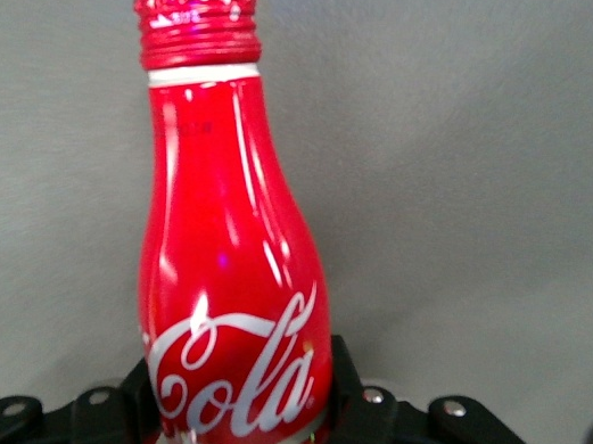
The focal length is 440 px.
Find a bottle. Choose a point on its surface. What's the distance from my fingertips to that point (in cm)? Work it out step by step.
Where the fingertips would meet: pixel (246, 355), depth ~ 15.5 cm
Bottle: pixel (235, 306), depth ~ 10.2 cm
Forward = object depth - fingertip depth = 10.2 - 15.5 = -5.3 cm
Right of the fingertips ~ 0.1 cm
Down from the fingertips ~ -3.0 cm
Total distance = sqrt(forward**2 + right**2 + down**2) = sqrt((-5.3)**2 + 0.1**2 + (-3.0)**2) = 6.1 cm
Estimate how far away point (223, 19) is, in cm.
10.0
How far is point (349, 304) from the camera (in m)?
0.172
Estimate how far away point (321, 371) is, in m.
0.115
